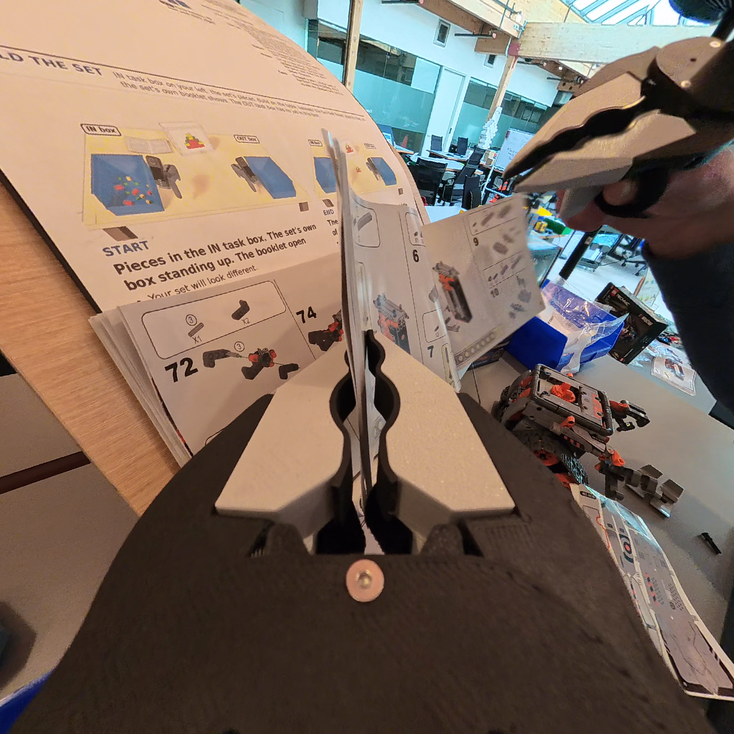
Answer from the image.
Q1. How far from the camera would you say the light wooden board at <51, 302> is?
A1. About 10.6 centimeters.

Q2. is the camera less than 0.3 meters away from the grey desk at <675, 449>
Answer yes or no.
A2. No.

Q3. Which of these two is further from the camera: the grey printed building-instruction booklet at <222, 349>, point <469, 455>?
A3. The grey printed building-instruction booklet at <222, 349>.

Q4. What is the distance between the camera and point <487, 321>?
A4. About 28.1 centimeters.

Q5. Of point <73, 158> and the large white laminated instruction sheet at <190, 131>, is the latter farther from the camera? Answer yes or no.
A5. Yes.

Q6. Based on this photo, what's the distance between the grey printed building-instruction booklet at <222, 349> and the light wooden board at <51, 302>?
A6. About 5.8 centimeters.

